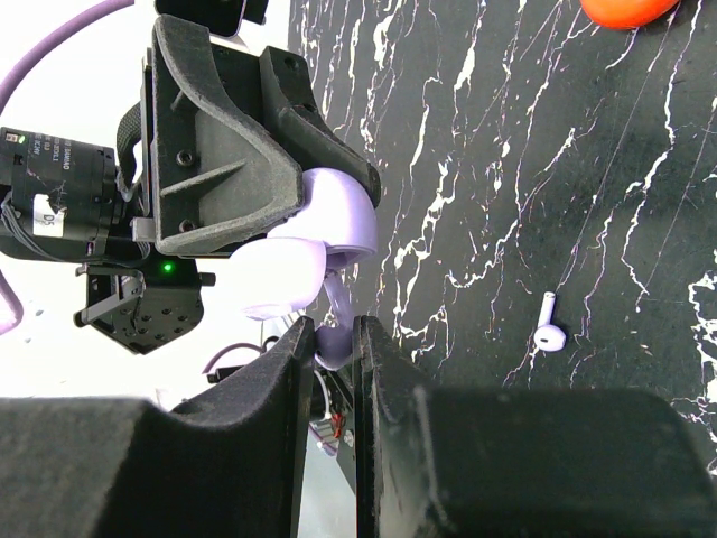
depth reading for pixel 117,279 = 28.7 cm
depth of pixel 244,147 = 15.4 cm
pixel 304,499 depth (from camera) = 70.8 cm
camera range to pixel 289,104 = 19.3 cm
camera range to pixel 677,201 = 19.1 cm
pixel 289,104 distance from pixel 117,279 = 17.8 cm
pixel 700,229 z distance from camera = 18.4 cm
